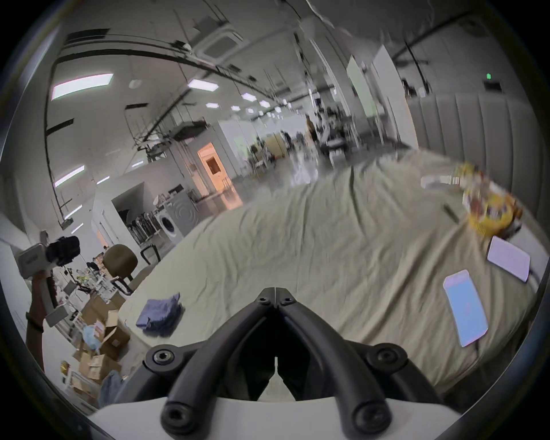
Need the closer of the spot at pixel (347, 105) and the spot at pixel (274, 139) to the camera.
1. the spot at pixel (347, 105)
2. the spot at pixel (274, 139)
Answer: 1
What's the depth of the spot at pixel (264, 183) in this frame?
1. 14.7 ft
2. 9.4 ft
Answer: 1
34 ft: is the spot at pixel (270, 175) farther than that from the camera?
1. Yes
2. No
Answer: 2
Which is further into the scene, the spot at pixel (355, 251) or the spot at pixel (274, 228)?
1. the spot at pixel (355, 251)
2. the spot at pixel (274, 228)
Answer: 2
Determine the distance from the spot at pixel (347, 105) to the spot at pixel (274, 139).
1. 4.9 ft
2. 11.5 ft
3. 7.5 ft
4. 3.2 ft
Answer: 2
Tell me how far into the scene the spot at pixel (180, 131) sits, measured from the camera.
1. 28.4 ft
2. 17.9 ft
Answer: 2
Judging from the image, how far is the spot at pixel (274, 228) from the spot at pixel (270, 175)?
1. 7.2 ft
2. 15.1 ft
Answer: 2
